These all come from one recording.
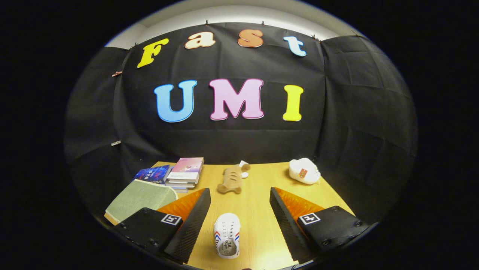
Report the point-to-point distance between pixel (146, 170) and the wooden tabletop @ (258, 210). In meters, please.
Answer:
0.737
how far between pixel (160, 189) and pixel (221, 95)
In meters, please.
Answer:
0.692
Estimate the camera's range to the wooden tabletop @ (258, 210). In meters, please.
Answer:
0.415
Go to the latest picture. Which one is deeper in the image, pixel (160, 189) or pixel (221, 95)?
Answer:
pixel (221, 95)
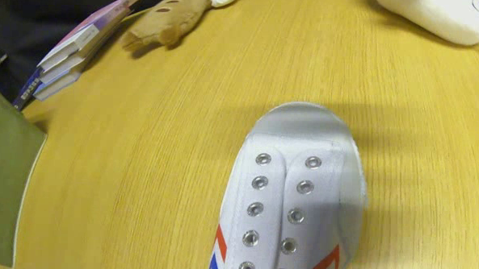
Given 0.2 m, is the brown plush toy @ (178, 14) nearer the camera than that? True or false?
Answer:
false
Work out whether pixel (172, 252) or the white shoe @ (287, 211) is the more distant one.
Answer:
pixel (172, 252)
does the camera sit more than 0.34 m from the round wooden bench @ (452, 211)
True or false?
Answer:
false
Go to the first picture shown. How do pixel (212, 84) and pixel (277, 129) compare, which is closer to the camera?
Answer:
pixel (212, 84)
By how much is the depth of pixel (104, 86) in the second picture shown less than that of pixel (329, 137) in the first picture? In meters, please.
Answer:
0.419
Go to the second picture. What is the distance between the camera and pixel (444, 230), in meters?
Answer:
0.132
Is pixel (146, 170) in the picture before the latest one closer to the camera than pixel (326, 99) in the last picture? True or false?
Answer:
false
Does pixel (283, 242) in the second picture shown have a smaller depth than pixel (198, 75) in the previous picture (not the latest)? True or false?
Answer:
true
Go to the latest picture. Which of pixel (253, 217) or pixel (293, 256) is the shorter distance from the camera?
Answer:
pixel (293, 256)
